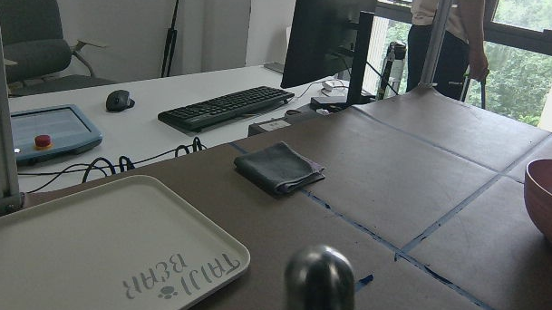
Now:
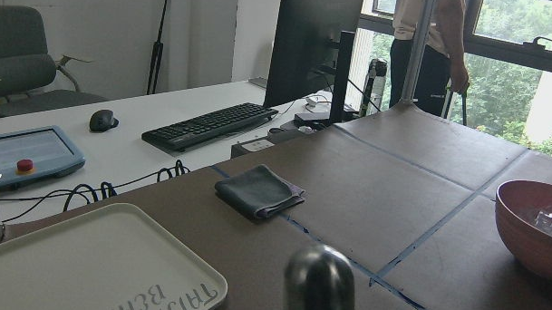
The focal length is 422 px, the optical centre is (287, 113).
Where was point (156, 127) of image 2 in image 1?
[172, 108]
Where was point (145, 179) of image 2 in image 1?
[162, 156]
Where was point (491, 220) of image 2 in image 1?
[518, 200]
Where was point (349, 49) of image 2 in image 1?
[368, 31]
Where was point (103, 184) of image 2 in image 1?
[122, 158]
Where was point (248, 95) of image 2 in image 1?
[264, 79]
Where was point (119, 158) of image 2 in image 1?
[135, 136]
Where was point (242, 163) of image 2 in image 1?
[261, 141]
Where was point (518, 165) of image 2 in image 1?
[542, 148]
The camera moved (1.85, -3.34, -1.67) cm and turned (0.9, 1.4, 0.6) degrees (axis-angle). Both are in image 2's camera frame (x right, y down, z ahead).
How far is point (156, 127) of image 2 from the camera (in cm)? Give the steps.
In image 1: (172, 108)
Lens distortion: small
Without the rotation = (172, 108) rotated by (-0.9, -1.4, -0.6) degrees = (161, 116)
Disparity in y = 116 - 127 = -11 px
Pixels from centre = 116 - 113 = 3 px
Depth = (focal length * move down - pixels from centre * move ahead) / disparity = (422 * (-3.34) - 3 * (-1.67)) / (-11) = (-1409.48 - (-5.01)) / (-11) = -1404.47 / (-11) = 127.7 cm
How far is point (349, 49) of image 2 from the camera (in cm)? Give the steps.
In image 1: (368, 31)
Lens distortion: small
Without the rotation = (368, 31) rotated by (-0.9, -1.4, -0.6) degrees = (356, 37)
Disparity in y = 37 - 49 = -12 px
Pixels from centre = 37 - 113 = -76 px
Depth = (focal length * move down - pixels from centre * move ahead) / disparity = (422 * (-3.34) - (-76) * (-1.67)) / (-12) = (-1409.48 - 126.92) / (-12) = -1536.4 / (-12) = 128.0 cm
